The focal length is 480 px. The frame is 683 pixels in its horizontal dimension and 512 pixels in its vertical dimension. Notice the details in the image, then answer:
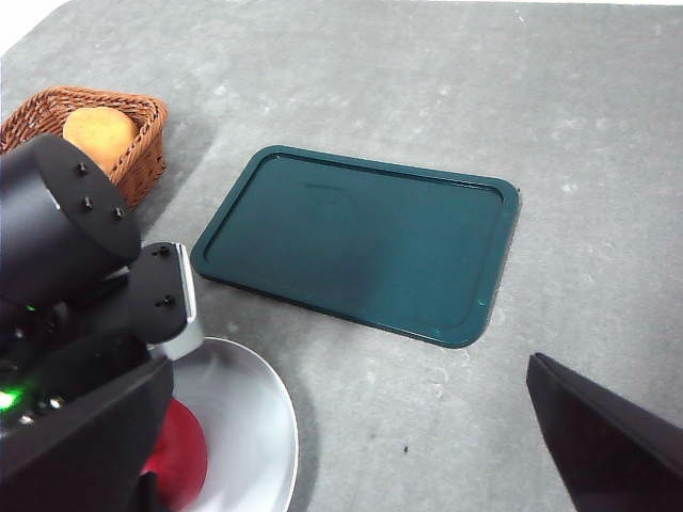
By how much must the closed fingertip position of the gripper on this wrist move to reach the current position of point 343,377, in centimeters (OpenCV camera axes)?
(-0.6, 6.2, 23.7)

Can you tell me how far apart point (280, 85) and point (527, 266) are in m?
0.37

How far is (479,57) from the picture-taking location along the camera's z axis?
0.54 meters

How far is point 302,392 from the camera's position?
360 millimetres

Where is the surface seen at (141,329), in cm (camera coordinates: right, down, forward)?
(-8.8, 3.1, 20.3)

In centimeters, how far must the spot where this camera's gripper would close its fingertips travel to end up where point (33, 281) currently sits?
13.3

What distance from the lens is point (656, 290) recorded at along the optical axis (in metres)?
0.35

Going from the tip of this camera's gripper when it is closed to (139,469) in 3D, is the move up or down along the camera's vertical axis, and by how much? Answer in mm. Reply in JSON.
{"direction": "down", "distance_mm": 18}

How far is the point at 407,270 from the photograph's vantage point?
0.40 meters

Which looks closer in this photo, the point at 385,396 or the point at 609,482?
the point at 609,482

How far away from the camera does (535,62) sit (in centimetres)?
51.8

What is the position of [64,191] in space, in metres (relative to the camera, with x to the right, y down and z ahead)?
(-0.108, -0.024, 0.183)

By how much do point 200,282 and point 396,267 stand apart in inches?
7.02

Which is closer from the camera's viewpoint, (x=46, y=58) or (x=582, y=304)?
(x=582, y=304)

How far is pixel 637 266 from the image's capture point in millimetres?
366

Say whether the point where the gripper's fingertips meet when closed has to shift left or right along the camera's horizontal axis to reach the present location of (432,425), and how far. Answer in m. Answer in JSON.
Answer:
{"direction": "right", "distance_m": 0.055}

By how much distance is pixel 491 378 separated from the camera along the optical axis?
339 mm

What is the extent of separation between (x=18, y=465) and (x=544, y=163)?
44.4cm

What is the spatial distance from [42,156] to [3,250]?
37mm

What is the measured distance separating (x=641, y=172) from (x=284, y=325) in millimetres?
330

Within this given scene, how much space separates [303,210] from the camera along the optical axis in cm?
45.6

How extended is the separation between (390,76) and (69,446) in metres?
0.53

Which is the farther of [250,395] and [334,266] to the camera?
[334,266]

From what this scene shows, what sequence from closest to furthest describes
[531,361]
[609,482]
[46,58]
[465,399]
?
1. [609,482]
2. [531,361]
3. [465,399]
4. [46,58]

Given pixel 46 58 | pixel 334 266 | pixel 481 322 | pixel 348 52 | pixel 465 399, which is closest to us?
pixel 465 399

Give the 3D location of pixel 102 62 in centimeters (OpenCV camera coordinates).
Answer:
(-35.4, -27.6, 69.2)

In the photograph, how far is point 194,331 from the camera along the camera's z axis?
0.688 feet
